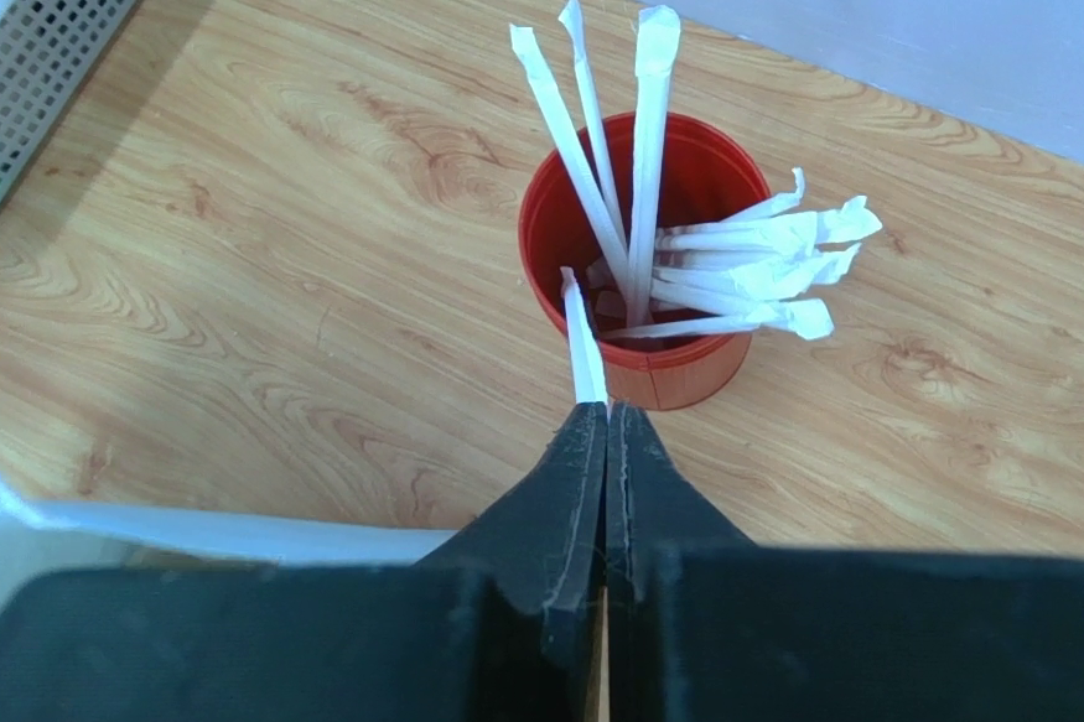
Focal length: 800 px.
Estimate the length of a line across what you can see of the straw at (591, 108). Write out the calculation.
Physical size ≈ 10.7 cm
Edge pixels: (567, 2), (623, 241)
Apparent size = √((623 - 567)² + (241 - 2)²) = 245 px
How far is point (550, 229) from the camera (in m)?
0.354
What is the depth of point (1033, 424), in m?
0.434
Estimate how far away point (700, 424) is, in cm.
45.4
